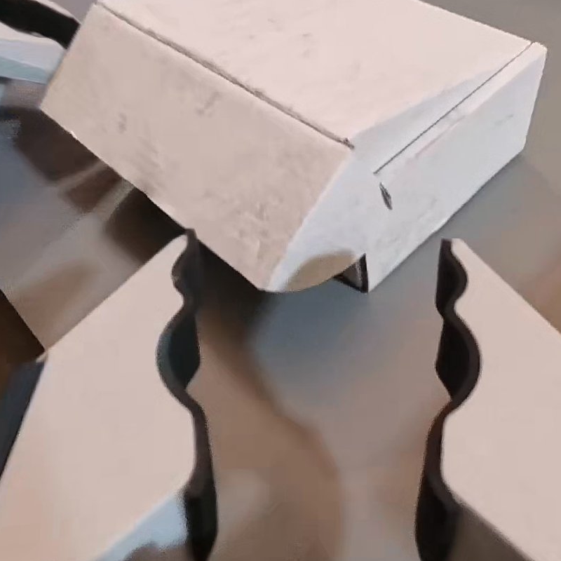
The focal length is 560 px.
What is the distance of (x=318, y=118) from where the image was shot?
17.1 cm

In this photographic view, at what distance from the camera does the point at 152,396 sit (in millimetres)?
86

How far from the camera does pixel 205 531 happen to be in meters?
0.077

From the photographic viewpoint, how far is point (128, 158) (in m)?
0.214

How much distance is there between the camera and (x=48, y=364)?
93mm

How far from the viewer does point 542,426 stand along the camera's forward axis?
77 mm
